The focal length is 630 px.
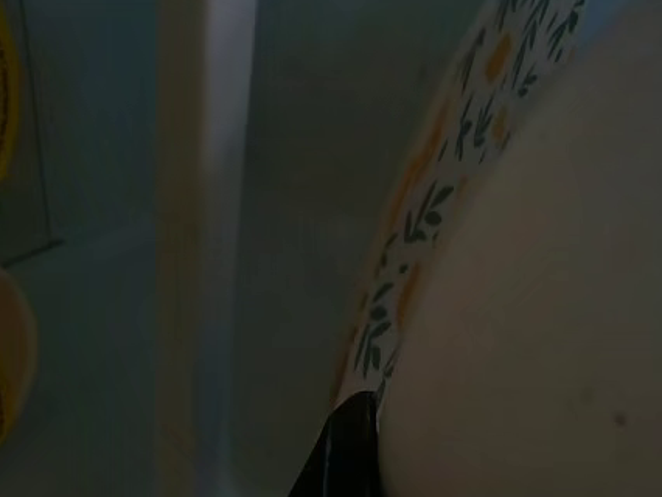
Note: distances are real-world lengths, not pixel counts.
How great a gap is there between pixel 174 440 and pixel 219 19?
6.3 cm

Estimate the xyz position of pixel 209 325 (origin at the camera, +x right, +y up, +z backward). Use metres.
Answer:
(-0.016, -0.010, -0.085)

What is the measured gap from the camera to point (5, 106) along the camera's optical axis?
0.180m

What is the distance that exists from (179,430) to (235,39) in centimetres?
5.8

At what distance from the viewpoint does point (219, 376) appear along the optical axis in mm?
92

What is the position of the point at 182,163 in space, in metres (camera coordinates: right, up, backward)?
(-0.017, 0.010, -0.075)

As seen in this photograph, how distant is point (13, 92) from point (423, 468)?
162 mm

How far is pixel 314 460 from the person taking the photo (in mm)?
80

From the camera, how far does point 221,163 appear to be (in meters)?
0.076

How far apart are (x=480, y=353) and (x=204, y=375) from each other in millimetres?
41

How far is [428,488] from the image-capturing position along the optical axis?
68 millimetres

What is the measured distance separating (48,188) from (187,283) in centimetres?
28.3

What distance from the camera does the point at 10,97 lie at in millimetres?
180

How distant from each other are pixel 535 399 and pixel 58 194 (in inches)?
12.77

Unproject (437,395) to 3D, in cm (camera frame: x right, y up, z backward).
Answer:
(1.2, -1.7, -7.0)

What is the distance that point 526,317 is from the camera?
6.4 centimetres

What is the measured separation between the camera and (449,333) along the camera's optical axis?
71 mm

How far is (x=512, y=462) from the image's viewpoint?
6.1cm
